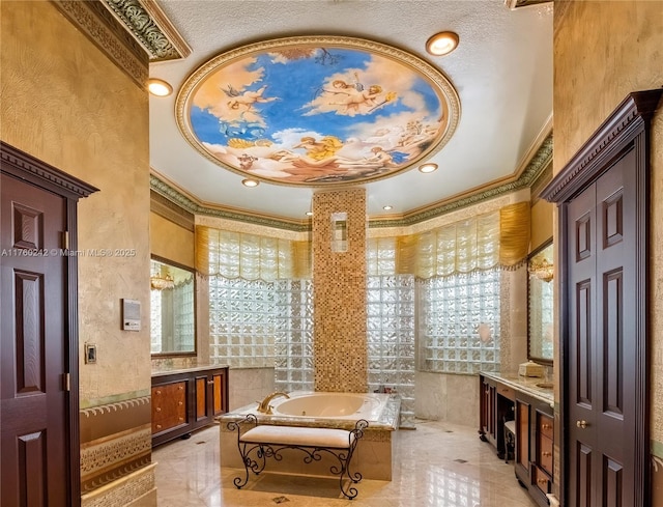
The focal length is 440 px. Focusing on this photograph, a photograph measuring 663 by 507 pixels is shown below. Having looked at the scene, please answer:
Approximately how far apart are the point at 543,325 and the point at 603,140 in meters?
3.15

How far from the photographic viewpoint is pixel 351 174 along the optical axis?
16.2 ft

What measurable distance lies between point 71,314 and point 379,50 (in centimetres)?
219

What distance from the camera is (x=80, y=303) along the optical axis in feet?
6.72

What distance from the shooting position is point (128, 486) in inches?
89.7

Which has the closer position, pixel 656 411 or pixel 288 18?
pixel 656 411

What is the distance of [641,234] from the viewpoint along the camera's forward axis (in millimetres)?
1413

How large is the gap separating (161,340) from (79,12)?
3.82 m

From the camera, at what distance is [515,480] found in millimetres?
3637

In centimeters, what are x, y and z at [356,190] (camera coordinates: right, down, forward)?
(31, -78, 539)

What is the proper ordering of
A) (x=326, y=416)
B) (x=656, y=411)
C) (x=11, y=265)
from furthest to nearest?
(x=326, y=416)
(x=11, y=265)
(x=656, y=411)

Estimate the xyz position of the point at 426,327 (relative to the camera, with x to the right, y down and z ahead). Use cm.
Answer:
(134, 104, 619)

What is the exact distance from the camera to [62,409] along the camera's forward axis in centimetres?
190

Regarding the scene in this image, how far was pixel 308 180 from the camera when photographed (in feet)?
16.9

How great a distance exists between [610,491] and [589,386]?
40 cm

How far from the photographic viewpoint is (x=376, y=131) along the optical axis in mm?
3787

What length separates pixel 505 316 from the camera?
509cm

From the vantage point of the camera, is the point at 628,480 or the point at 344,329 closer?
the point at 628,480

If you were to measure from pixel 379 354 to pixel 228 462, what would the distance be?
246 cm

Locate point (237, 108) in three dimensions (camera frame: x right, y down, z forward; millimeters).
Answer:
(-720, -1114, 3357)

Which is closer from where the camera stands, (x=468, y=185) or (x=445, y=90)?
(x=445, y=90)

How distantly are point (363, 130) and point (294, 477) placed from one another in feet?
9.90

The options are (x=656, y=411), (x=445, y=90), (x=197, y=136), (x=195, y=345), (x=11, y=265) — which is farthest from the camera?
(x=195, y=345)
